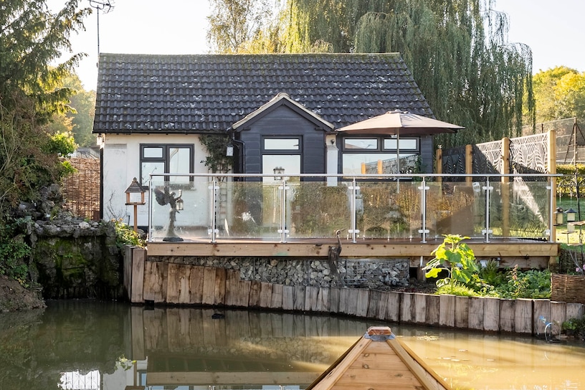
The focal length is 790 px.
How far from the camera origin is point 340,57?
2234 cm

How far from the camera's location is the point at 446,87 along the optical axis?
77.6 ft

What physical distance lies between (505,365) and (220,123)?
10974 mm

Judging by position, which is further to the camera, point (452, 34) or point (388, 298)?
point (452, 34)

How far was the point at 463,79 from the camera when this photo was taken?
24.0 metres

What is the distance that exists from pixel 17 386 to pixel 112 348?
7.22 ft

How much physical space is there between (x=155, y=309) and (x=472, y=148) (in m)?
7.52

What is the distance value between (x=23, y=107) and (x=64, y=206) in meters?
3.97

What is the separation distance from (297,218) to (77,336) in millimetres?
4255

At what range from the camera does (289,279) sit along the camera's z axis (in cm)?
1464

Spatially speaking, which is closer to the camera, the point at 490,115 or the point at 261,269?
the point at 261,269

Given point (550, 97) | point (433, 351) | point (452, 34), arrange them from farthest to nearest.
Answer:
point (550, 97) > point (452, 34) > point (433, 351)

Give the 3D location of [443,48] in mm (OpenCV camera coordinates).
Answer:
(4565, -4433, 23833)

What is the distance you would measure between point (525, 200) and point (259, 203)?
4.80 m

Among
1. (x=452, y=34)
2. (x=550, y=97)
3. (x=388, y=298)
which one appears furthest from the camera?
(x=550, y=97)

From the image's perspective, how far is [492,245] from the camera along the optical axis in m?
14.0

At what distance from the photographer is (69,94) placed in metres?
18.8

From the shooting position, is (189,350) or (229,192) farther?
(229,192)

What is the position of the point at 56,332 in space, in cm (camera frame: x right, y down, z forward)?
(-387, 226, 1318)

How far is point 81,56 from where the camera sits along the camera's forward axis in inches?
711

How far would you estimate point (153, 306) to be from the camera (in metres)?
15.3

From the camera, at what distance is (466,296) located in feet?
40.9

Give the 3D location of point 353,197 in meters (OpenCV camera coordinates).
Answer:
(1.10, 0.05, 14.28)
